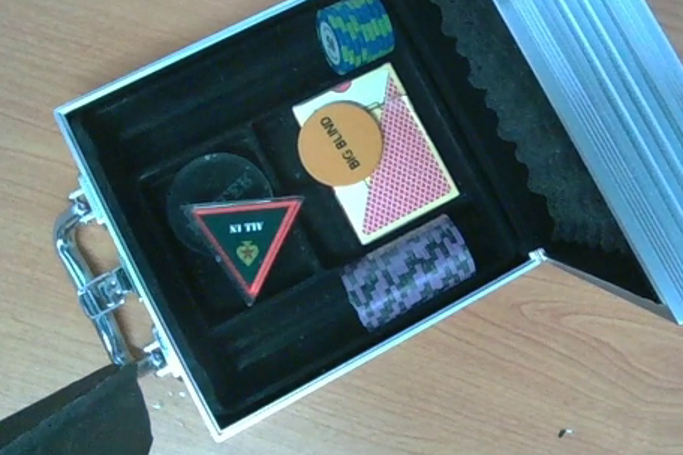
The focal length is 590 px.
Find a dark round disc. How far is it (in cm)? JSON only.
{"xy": [214, 175], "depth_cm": 34.8}
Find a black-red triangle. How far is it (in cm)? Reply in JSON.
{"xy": [244, 231], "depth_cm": 33.9}
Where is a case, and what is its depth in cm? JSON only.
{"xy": [578, 138], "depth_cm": 13.8}
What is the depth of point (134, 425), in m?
0.090
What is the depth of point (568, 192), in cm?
25.7
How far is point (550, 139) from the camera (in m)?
0.235
